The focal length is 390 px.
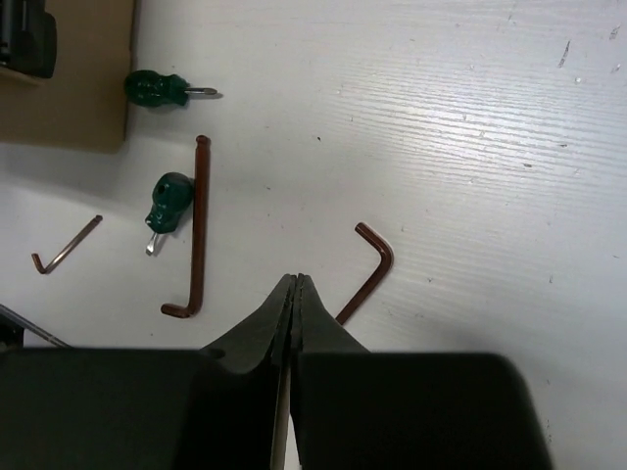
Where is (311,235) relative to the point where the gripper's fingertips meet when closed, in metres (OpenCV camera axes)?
(0.004, -0.021, 0.166)

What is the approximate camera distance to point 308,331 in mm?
90

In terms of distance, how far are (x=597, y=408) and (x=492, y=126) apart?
0.189m

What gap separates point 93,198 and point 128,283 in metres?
0.110

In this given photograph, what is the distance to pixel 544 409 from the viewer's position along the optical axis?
9.72 inches

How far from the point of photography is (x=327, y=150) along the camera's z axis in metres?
0.304

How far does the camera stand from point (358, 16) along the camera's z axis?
0.287 meters

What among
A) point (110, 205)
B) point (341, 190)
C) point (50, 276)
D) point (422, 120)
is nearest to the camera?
point (422, 120)

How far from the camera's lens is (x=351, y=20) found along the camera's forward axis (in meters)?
0.289

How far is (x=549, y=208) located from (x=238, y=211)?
24.1 cm

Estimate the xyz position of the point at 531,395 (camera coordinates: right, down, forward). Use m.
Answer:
(0.143, 0.101, 0.250)

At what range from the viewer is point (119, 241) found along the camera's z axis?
42.2 cm

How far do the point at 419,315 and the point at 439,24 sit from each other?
20.4 centimetres

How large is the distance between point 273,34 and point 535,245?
0.260 metres

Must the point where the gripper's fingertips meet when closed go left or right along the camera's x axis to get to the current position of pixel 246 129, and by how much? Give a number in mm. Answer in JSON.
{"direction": "left", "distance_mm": 53}

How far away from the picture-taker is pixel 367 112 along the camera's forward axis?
0.288 meters

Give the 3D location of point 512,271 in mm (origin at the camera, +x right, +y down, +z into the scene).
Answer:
(131, 20, 250)

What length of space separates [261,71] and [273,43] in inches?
0.98

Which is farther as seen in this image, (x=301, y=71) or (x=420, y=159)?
(x=301, y=71)

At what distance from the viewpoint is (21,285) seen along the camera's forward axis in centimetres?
51.7

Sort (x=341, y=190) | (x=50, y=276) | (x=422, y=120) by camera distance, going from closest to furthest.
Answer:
(x=422, y=120) → (x=341, y=190) → (x=50, y=276)

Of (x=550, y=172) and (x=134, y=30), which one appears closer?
(x=550, y=172)

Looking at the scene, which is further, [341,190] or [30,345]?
[30,345]

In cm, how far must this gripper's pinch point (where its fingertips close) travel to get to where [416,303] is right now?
15.6

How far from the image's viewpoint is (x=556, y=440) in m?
0.245

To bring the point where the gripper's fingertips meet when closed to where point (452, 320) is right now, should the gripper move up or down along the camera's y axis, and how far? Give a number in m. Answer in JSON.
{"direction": "down", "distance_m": 0.040}

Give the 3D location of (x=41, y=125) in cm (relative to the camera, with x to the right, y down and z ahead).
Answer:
(-23.2, -9.8, 32.3)
